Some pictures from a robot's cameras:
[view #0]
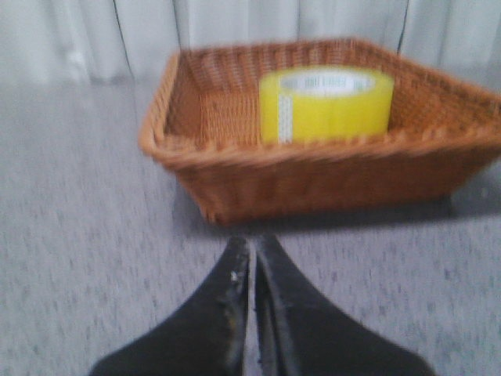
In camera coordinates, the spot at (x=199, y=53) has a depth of 47 cm.
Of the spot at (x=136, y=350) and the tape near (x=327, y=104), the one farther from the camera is the tape near (x=327, y=104).
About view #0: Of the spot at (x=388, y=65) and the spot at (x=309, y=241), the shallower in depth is the spot at (x=309, y=241).
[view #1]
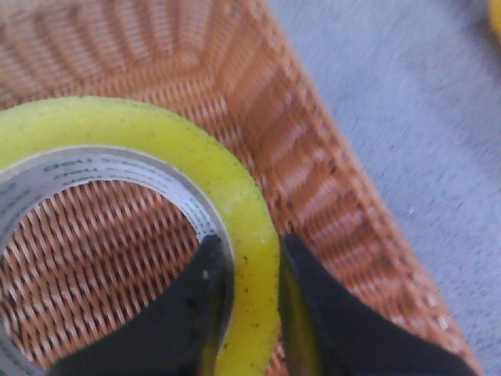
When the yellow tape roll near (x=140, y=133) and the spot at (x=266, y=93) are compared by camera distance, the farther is the spot at (x=266, y=93).
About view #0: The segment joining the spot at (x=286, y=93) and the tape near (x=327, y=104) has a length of 3 cm.
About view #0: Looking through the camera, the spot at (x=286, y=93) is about 29 cm away.
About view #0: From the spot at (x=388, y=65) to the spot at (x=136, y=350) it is 39 cm.
